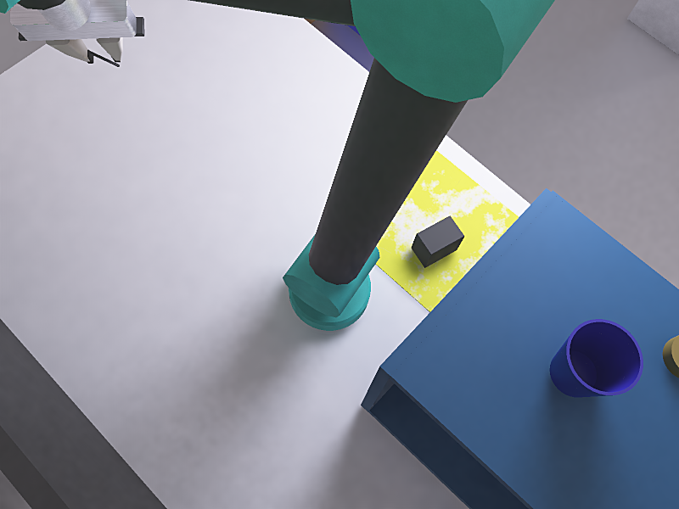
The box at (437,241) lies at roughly 98 centimeters from the camera.
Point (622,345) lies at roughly 65 centimeters from the camera.
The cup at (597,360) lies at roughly 69 centimeters from the camera.
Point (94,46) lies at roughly 115 centimeters from the camera.
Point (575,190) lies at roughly 203 centimeters from the camera.
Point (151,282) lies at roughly 99 centimeters from the camera.
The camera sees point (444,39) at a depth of 34 centimeters.
